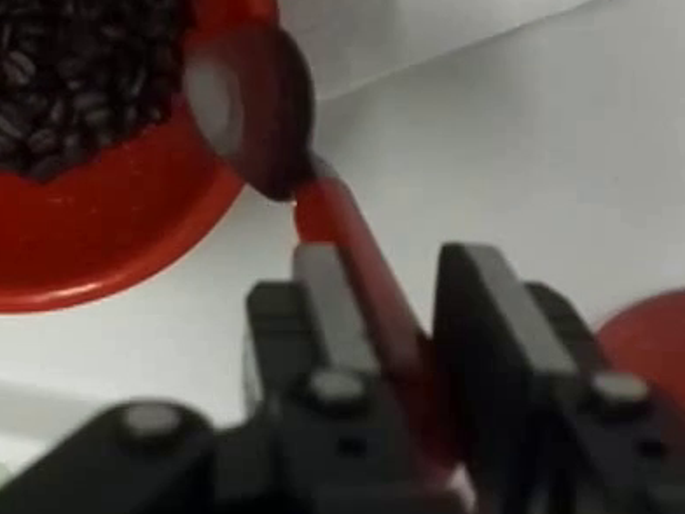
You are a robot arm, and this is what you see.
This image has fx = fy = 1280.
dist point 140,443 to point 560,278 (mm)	282
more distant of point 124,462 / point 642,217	point 642,217
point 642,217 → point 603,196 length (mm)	12
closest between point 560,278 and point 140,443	point 140,443
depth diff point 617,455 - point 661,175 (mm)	-245
